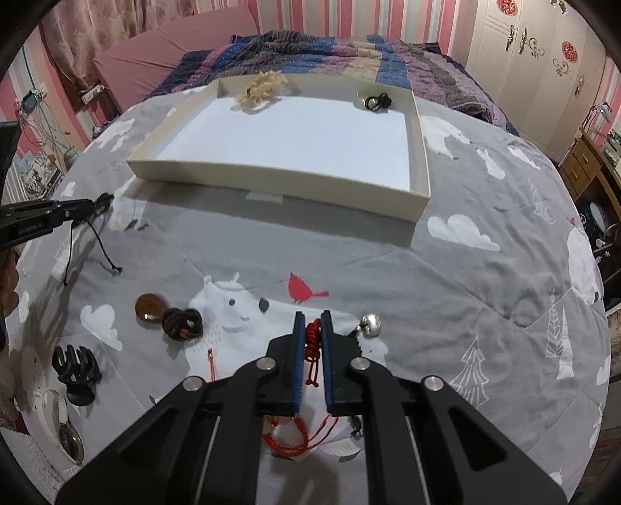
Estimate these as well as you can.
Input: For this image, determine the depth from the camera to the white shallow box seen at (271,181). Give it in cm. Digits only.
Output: 19.4
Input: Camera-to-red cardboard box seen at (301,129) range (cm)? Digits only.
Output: not in view
